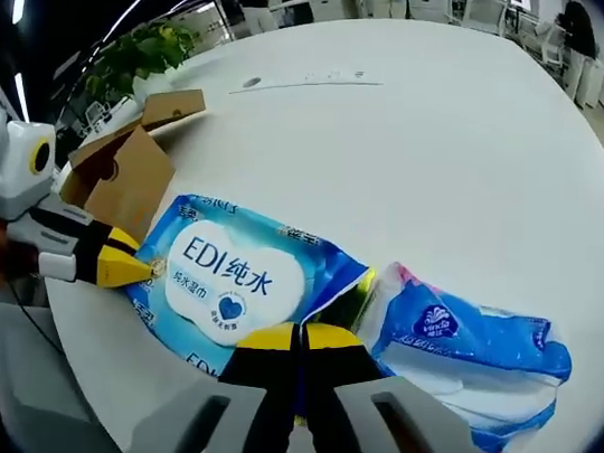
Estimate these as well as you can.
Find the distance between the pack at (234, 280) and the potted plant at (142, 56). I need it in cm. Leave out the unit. 71.3
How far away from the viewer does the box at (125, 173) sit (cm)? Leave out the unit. 21.2
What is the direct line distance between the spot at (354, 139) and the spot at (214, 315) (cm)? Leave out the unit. 20.8
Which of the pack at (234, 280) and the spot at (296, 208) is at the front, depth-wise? pack at (234, 280)
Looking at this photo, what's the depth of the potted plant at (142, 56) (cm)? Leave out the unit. 41.8
